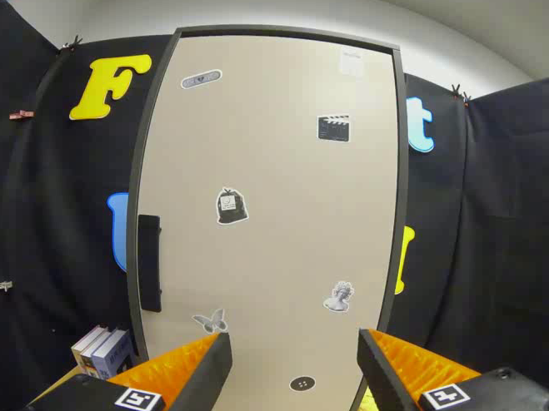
How far does the camera sit from the shoe cabinet door at (276, 184) (metres)? A rough figure will do. Use a full sentence.
Looking through the camera, the shoe cabinet door at (276, 184) is about 0.35 meters away.

How far does the camera sit from the point at (263, 380) (metres)? A rough figure will do. Use a full sentence.
Looking through the camera, the point at (263, 380) is about 0.34 meters away.

How far does the camera sit from the dark vertical handle at (149, 264) (metres)? A rough figure will do. Use a full sentence.
Looking through the camera, the dark vertical handle at (149, 264) is about 0.34 meters away.

How far does the camera sit from the point at (455, 67) (metres)? A rough figure will do. Use a full sentence.
Looking through the camera, the point at (455, 67) is about 1.06 meters away.

How far does the camera sit from the point at (491, 187) (metres)? A rough figure will do. Use a full sentence.
Looking through the camera, the point at (491, 187) is about 0.89 meters away.

How far does the camera sit from the point at (508, 185) (metres)? A rough figure will do. Use a full sentence.
Looking through the camera, the point at (508, 185) is about 0.80 meters away.

